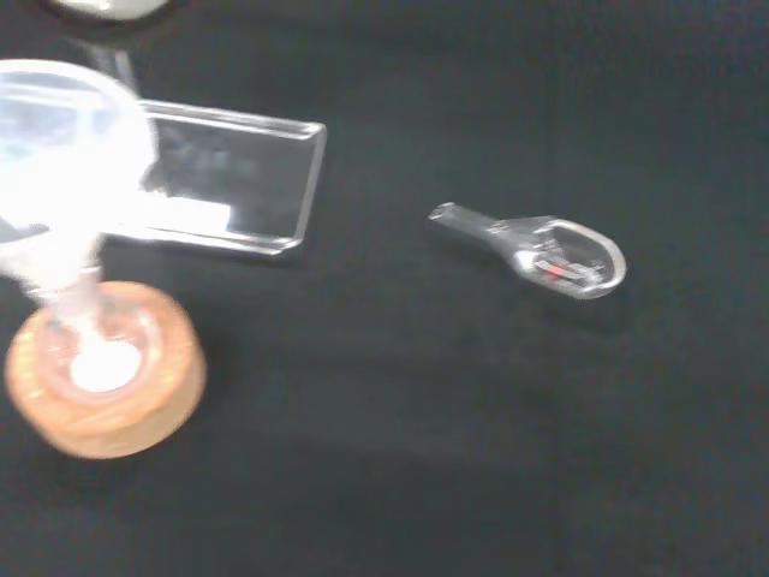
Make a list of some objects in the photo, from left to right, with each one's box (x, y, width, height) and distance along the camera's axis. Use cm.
- white round object: [0, 60, 157, 230]; 25.3 cm
- round wooden block: [6, 281, 199, 178]; 32.0 cm
- white round object: [71, 341, 71, 52]; 32.9 cm
- clear rectangular tray: [106, 100, 220, 157]; 43.4 cm

